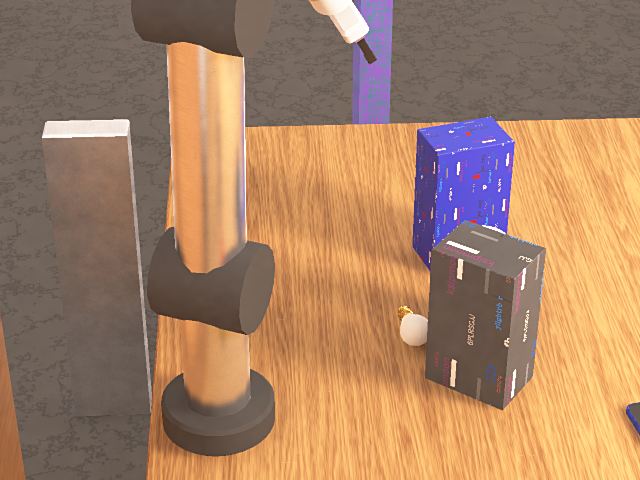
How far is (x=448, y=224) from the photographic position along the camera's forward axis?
67.90 inches

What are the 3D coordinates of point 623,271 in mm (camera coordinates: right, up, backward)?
(373, -39, -1766)

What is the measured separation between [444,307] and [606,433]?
0.708 feet

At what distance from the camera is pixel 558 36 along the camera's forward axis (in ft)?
14.46

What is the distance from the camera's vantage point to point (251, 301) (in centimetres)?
140.5

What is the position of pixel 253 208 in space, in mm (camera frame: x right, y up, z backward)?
(-87, 41, -1887)

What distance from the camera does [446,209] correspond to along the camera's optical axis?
5.615 ft

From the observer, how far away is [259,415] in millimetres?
1485

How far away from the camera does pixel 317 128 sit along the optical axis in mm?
2068

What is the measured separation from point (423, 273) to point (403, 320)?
0.14 metres

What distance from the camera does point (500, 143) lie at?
1.69 m

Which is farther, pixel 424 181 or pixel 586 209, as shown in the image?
pixel 586 209

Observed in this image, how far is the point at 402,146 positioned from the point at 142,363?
1.01m

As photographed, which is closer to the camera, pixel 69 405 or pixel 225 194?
pixel 225 194

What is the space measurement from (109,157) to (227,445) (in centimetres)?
119.9

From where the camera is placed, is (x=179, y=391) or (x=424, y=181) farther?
(x=424, y=181)

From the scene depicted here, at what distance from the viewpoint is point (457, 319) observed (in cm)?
152.1
